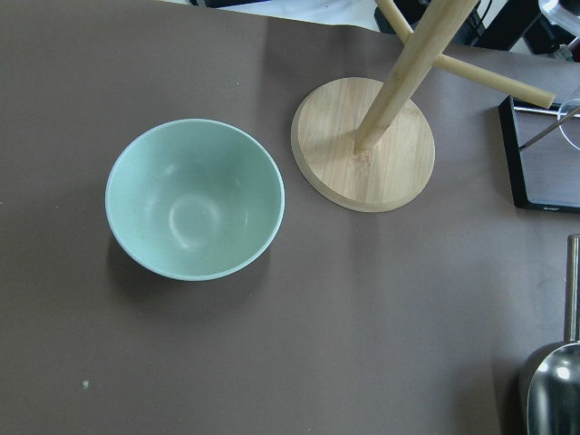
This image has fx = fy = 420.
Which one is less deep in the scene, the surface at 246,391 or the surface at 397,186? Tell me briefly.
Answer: Going with the surface at 246,391.
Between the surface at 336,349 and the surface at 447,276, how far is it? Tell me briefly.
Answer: Approximately 0.128 m.
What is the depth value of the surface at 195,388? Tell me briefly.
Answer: About 0.326 m.
